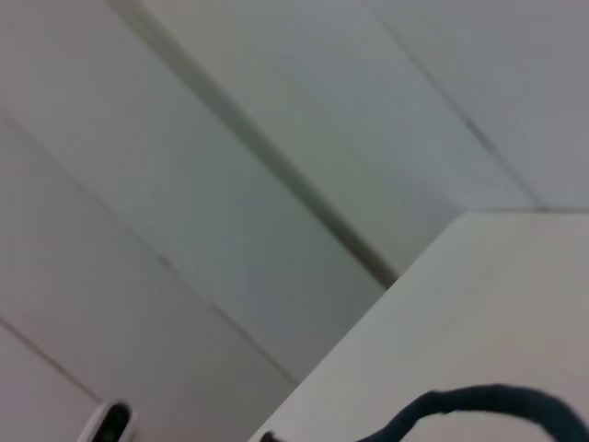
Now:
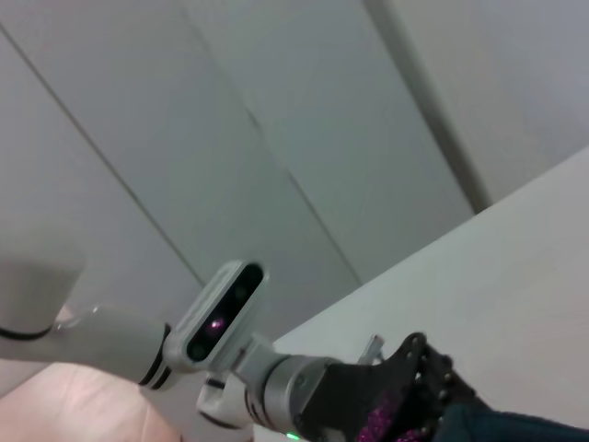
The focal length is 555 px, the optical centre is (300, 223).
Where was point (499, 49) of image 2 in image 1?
[362, 148]
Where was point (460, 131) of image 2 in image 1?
[360, 225]
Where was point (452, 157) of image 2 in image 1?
[361, 250]
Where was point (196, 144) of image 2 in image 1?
[110, 294]
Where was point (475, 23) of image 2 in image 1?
[336, 131]
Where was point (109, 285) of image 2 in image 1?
out of view
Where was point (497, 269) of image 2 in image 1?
[403, 345]
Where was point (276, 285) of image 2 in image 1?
[222, 421]
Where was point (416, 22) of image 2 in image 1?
[292, 139]
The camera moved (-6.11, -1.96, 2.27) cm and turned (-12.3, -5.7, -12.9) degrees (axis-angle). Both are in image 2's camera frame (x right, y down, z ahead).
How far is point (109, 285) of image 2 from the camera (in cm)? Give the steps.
Same point in image 1: out of view, so can't triangulate
Depth ~ 148.5 cm
